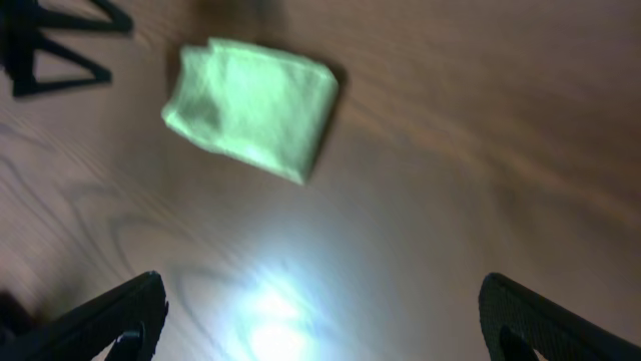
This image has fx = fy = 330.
Q: Work out how far the gripper fingertips are from the green cloth at x=247, y=106. Tell me briefly.
A: approx 24.6cm
